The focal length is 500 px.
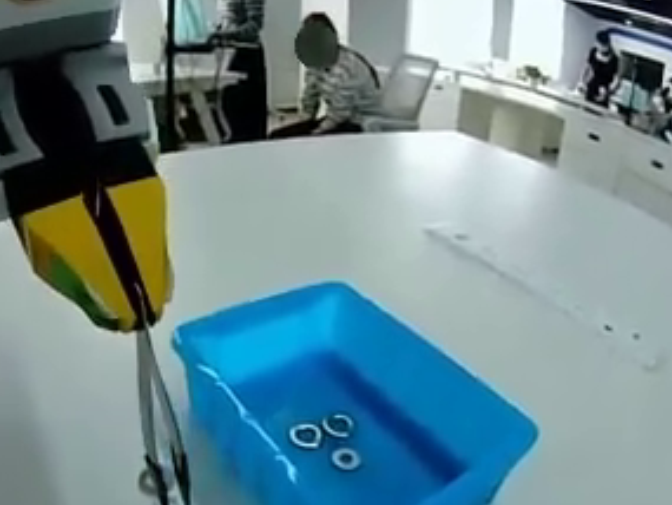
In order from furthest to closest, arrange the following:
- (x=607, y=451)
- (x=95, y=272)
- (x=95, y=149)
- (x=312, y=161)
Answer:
(x=312, y=161) > (x=607, y=451) > (x=95, y=149) > (x=95, y=272)

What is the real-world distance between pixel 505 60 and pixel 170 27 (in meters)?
4.60

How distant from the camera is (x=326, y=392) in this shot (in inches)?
11.76

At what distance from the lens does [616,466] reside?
0.27 meters

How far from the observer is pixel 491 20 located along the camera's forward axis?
5.11 metres

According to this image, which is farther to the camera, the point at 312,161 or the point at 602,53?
the point at 602,53

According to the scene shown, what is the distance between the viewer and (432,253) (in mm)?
516

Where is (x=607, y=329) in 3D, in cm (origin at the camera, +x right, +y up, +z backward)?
(26.1, -5.8, -42.4)

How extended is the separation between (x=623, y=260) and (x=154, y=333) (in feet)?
1.92

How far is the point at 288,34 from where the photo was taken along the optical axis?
4.34 metres

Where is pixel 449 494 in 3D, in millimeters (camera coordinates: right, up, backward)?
(48, -92, -177)

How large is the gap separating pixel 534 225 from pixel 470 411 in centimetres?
46.7

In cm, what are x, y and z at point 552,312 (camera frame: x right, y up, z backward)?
(20.4, -4.7, -43.5)

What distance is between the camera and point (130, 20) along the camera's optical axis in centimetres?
360.8

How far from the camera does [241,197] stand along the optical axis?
0.62 meters

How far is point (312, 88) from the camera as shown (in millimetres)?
2300

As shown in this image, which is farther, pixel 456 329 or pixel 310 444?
pixel 456 329

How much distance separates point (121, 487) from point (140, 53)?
13.835 feet

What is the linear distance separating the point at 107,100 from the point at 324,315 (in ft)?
0.65

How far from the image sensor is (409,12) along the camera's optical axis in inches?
173.13

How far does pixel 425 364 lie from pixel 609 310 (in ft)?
0.99

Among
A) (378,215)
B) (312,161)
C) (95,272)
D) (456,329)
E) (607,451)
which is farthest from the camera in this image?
(312,161)

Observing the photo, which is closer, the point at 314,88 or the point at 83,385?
the point at 83,385
